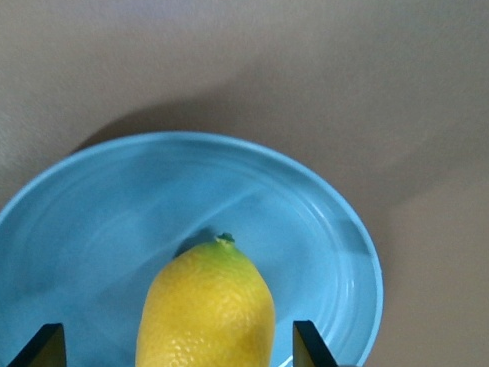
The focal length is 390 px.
Point to the blue plate. -> 92,234
lemon visible? -> yep
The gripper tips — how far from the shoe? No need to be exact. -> can't see any shoe
